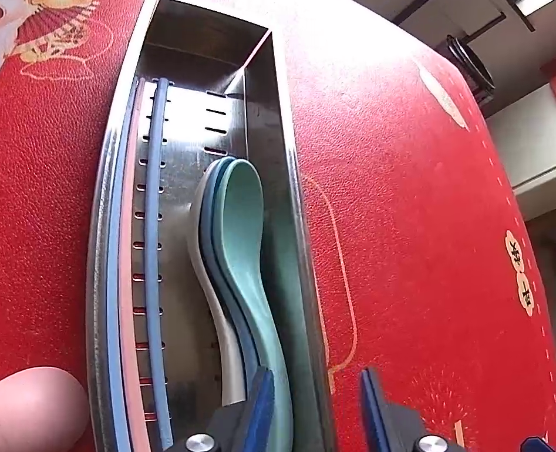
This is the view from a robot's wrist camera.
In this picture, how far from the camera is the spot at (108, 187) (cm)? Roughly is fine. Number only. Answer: 13
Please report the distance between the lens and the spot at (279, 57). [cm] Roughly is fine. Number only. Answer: 22
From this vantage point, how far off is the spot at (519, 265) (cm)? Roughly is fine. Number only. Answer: 39
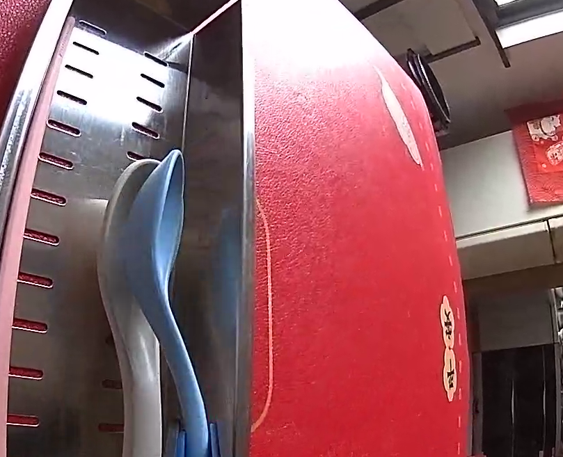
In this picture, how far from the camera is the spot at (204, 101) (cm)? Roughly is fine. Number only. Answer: 20
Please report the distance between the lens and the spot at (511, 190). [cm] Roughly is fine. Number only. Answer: 159
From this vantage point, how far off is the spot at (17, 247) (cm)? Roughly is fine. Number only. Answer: 12
